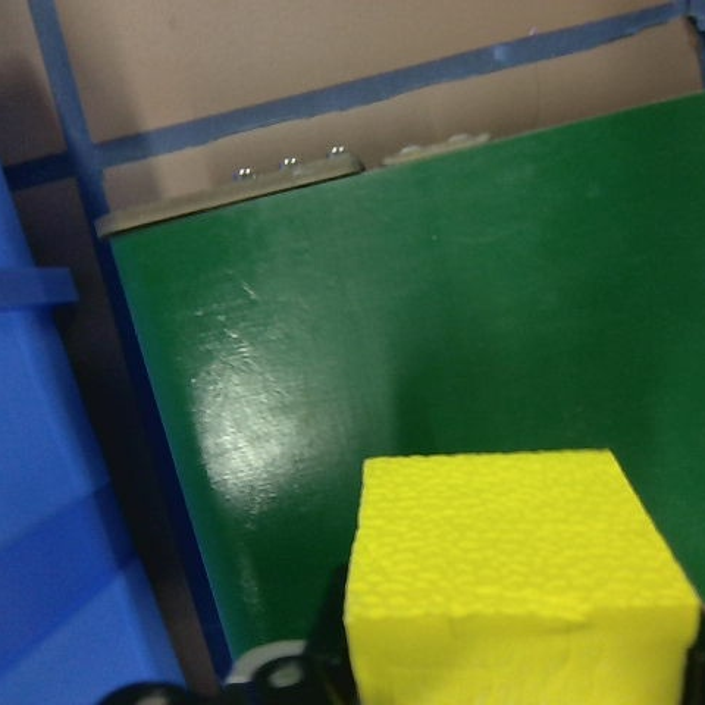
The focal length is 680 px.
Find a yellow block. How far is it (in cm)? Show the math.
Position in the image: (517, 579)
Opposite edges: (348, 577), (685, 577)
Size in pixels = 685 - 348 = 337 px
Actual size ≈ 6.4 cm
Depth = focal length * actual size / size in pixels = 680 * 6.4 / 337 = 12.9 cm
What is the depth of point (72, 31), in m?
0.26
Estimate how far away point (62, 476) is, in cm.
24.4
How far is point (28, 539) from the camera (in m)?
0.22
